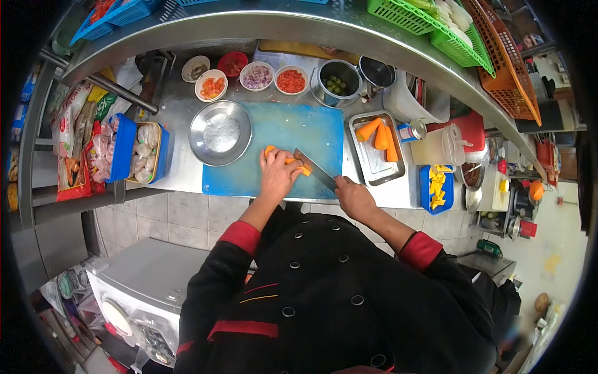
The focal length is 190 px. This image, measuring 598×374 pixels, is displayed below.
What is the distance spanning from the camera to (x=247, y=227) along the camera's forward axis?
1.418ft

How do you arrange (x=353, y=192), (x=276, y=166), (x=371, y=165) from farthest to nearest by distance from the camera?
(x=371, y=165), (x=276, y=166), (x=353, y=192)

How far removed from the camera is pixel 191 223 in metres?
1.380

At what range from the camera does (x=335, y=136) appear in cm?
60.2

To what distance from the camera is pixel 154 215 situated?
130.1cm

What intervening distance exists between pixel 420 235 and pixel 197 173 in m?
0.674

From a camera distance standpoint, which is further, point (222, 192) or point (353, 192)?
point (222, 192)

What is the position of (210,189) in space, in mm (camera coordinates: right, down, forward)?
(-287, 6, 558)

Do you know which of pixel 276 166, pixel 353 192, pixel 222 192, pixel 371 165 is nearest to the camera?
pixel 353 192

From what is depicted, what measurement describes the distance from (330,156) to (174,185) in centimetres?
53.3

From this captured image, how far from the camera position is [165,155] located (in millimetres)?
526

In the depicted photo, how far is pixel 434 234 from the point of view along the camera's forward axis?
176.7 centimetres

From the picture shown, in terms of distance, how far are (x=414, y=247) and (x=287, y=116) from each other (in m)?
0.515

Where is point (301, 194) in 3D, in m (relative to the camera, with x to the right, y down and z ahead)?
(0.000, 0.021, 0.605)

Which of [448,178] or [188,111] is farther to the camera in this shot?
[448,178]

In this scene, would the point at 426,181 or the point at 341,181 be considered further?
the point at 426,181

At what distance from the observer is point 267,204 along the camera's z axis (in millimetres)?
478

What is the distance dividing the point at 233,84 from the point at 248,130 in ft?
0.643

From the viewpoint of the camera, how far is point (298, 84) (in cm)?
56.0

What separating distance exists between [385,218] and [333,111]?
38.2cm

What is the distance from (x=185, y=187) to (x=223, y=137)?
212mm

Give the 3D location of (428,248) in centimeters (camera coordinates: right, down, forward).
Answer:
(28.5, 13.7, 34.7)

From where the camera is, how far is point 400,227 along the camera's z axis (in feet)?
1.303
